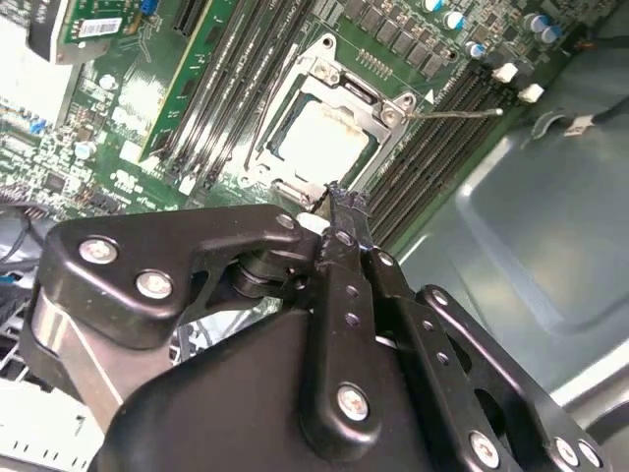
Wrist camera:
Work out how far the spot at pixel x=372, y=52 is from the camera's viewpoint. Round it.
21 cm.
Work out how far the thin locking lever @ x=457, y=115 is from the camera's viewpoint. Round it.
22 cm.
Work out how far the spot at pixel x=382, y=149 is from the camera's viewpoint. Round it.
24 cm.
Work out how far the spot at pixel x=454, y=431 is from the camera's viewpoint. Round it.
7 cm.
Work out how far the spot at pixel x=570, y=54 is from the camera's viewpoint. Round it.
21 cm.
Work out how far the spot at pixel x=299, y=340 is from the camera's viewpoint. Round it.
8 cm.
